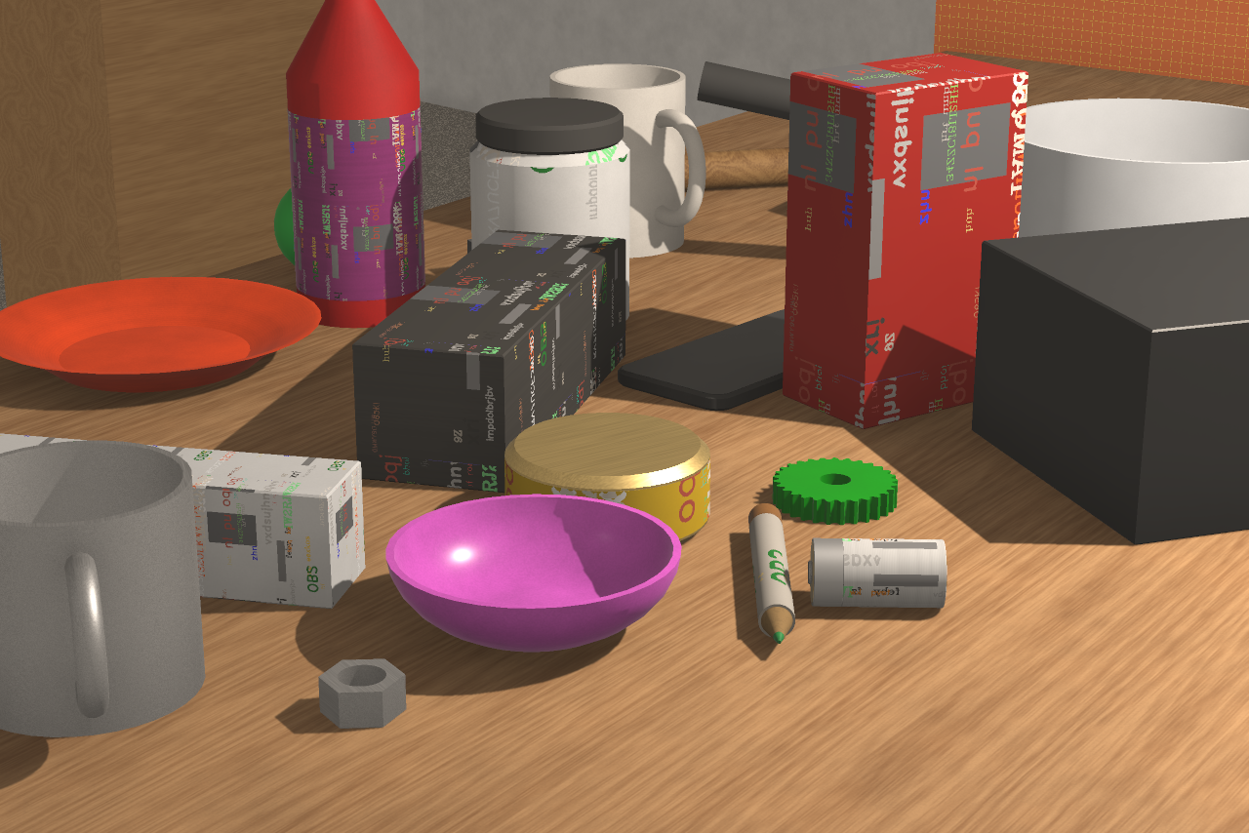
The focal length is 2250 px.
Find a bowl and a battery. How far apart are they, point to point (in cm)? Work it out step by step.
Bowl: pixel (534, 569), depth ≈ 87.5 cm
Battery: pixel (877, 573), depth ≈ 84.3 cm
Difference across the image ≈ 13.0 cm
Depth difference = 87.5 - 84.3 = 3.2 cm
Total distance = √(difference across the image² + depth difference²) = √(13.0² + 3.2²) = 13.4 cm
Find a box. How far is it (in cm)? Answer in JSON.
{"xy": [488, 357], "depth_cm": 95.1}
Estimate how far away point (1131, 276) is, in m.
0.959
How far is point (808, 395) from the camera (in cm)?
107.7
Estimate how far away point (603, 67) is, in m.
1.373
